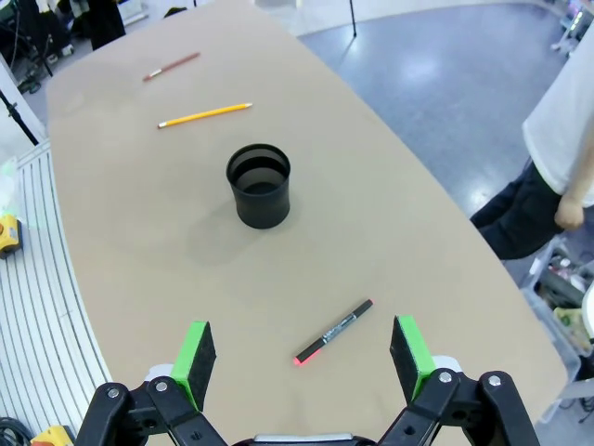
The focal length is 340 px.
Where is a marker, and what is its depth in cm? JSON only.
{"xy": [306, 355], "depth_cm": 41.6}
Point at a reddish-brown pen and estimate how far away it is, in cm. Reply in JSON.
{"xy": [153, 74], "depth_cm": 64.1}
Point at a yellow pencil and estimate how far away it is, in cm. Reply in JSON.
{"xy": [239, 106], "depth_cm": 59.2}
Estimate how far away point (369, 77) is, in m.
2.034
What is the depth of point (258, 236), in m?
0.493
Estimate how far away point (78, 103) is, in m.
0.613
